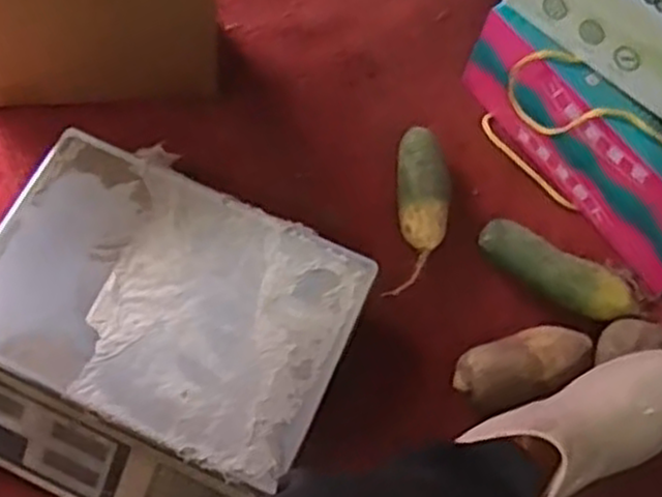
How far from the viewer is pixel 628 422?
69.4cm

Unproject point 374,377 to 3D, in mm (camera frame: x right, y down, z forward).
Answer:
(43, 127, 780)

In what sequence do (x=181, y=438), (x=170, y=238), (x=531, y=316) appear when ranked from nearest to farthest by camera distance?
1. (x=181, y=438)
2. (x=170, y=238)
3. (x=531, y=316)

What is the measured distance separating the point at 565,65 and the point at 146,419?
53.3 cm

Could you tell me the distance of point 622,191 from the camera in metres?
0.820

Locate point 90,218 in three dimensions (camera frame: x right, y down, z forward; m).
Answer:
(-0.224, -0.028, 0.725)

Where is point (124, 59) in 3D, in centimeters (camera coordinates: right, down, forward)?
(-21.1, -19.3, 79.1)

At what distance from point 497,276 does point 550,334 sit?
8.3 cm

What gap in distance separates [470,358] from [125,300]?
1.083 feet

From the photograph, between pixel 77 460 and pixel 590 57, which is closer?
pixel 77 460

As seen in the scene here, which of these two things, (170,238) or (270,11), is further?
(270,11)

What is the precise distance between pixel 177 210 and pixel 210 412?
0.636 feet

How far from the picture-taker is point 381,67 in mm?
963

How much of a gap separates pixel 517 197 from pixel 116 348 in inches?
18.84

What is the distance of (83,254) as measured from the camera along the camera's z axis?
71.6 cm

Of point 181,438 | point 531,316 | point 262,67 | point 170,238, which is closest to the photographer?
point 181,438

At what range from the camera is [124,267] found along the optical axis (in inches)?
28.09

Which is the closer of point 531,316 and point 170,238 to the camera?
point 170,238

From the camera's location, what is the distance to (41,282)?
0.703 metres

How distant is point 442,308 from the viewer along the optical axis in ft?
2.678

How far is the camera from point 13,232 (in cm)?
72.2

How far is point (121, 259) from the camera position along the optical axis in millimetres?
717

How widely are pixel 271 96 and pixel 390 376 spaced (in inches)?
14.18
